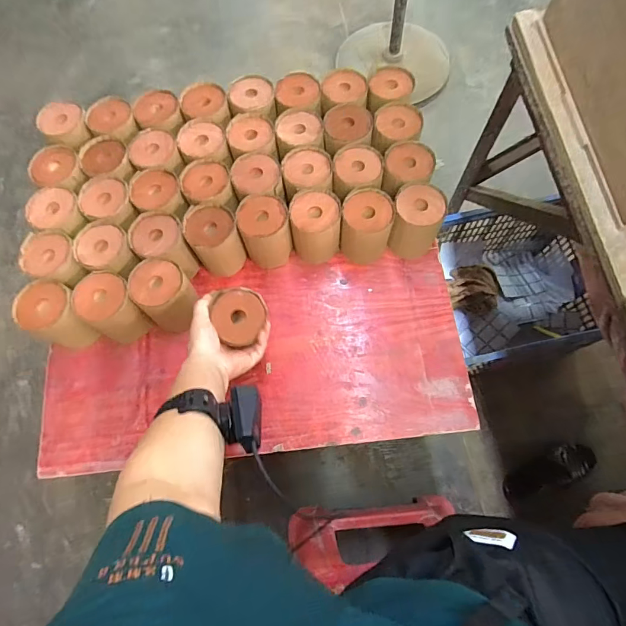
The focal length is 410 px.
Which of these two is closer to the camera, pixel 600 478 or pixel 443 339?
pixel 443 339

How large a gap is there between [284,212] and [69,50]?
1506 mm

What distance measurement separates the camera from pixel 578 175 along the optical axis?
50.3 centimetres

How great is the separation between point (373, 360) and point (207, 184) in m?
0.406

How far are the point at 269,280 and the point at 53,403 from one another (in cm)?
41.0

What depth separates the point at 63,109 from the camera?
0.750 m

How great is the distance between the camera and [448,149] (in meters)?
1.412

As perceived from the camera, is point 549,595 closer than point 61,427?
Yes

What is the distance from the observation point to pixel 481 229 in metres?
1.045

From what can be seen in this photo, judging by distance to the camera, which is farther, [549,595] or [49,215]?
[49,215]

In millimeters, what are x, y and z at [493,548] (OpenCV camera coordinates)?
(191, 248, 435)

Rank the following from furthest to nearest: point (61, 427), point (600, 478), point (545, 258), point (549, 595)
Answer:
point (545, 258) > point (600, 478) > point (61, 427) > point (549, 595)

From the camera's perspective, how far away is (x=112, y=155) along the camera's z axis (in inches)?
27.95

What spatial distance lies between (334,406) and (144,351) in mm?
336

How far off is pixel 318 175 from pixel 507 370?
27.78 inches

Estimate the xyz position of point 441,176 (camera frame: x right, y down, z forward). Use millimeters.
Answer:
(442, -471, 1417)

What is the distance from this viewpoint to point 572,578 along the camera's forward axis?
1.429ft

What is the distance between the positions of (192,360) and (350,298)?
0.313 metres

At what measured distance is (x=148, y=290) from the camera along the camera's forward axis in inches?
24.70

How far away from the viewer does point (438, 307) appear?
2.331 feet

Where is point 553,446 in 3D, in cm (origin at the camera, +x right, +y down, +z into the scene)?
(57.7, 32.0, 98.5)

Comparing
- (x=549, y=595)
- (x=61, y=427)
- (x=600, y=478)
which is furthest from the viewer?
(x=600, y=478)

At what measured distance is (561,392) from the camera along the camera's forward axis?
1035 millimetres
